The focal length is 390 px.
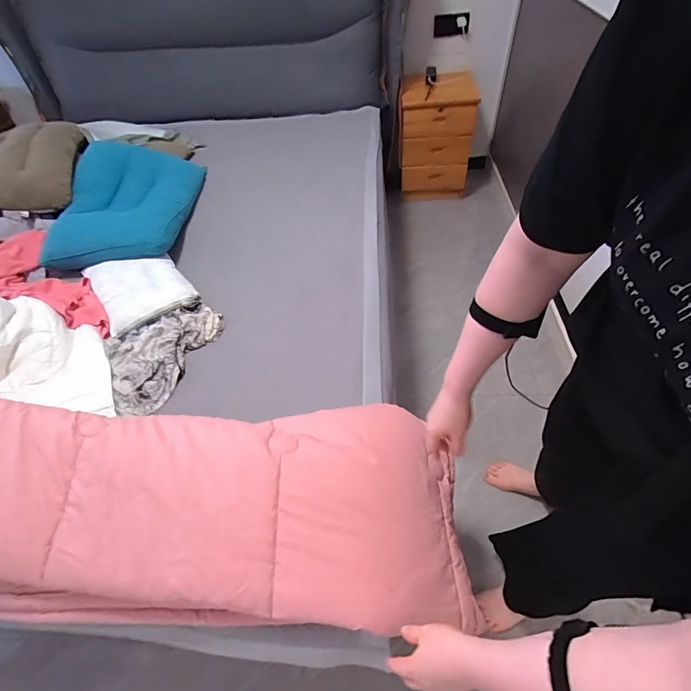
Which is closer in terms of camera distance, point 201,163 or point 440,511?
point 440,511

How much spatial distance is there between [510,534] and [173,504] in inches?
31.47

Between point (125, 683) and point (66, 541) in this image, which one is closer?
point (66, 541)

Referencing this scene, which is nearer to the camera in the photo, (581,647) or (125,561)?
(581,647)

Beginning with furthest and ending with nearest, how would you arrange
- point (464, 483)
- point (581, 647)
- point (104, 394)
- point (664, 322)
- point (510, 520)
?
1. point (464, 483)
2. point (510, 520)
3. point (104, 394)
4. point (581, 647)
5. point (664, 322)

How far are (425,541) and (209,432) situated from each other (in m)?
0.448

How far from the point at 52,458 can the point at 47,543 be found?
0.145 metres

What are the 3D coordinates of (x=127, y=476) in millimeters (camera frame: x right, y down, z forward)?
(-392, 236, 700)

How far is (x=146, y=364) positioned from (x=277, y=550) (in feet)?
2.099

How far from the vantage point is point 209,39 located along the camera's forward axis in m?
1.818

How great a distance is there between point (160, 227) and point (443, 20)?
1662 mm

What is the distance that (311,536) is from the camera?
25.51 inches

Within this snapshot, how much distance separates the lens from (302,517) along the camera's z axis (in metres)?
0.660

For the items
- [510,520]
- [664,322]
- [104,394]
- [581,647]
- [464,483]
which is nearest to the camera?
[664,322]

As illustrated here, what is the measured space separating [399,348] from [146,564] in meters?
1.166

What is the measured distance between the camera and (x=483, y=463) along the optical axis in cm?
139.6

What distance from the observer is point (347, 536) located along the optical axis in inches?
25.59

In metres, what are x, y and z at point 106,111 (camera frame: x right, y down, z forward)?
(-1.144, -1.118, 1.865)

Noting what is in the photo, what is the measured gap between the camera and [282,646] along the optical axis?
662mm

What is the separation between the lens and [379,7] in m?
1.695

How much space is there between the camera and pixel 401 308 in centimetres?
187.0

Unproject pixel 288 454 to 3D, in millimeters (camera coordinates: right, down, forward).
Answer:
(-104, 199, 715)

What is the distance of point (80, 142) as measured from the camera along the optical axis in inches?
60.01
